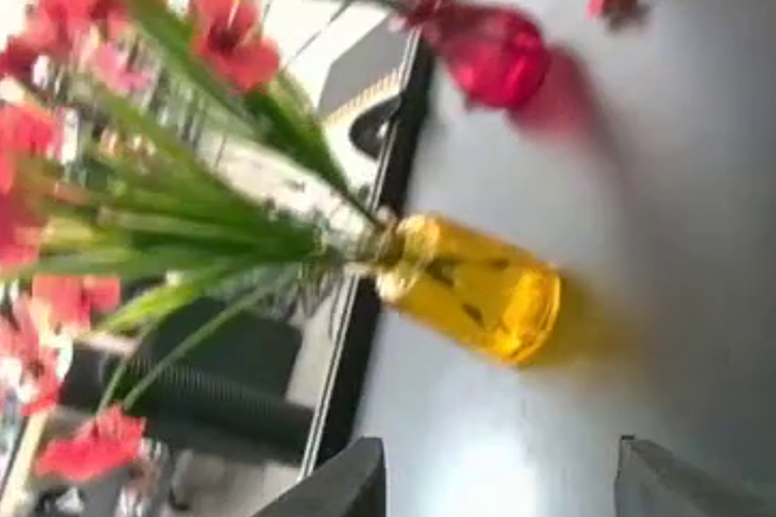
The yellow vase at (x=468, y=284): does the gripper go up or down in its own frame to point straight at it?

down

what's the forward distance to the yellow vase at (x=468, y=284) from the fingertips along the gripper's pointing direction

approximately 25.5 centimetres

